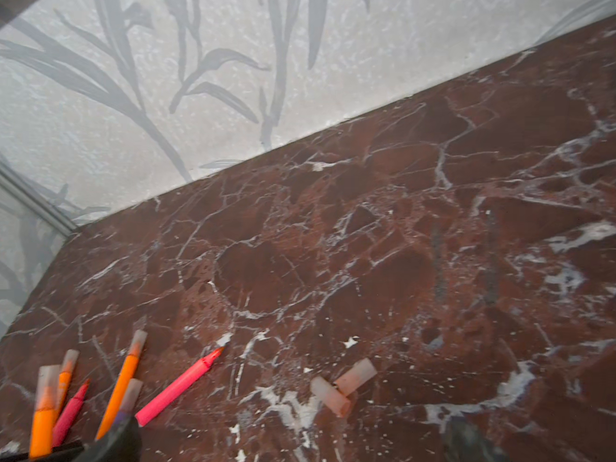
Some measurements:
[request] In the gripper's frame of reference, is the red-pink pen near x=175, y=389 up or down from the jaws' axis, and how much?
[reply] down by 20.5 cm
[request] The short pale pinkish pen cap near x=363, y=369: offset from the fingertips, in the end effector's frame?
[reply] right by 7.0 cm, down by 12.9 cm, forward by 14.5 cm
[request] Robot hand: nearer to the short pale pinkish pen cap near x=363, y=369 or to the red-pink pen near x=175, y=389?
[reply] short pale pinkish pen cap
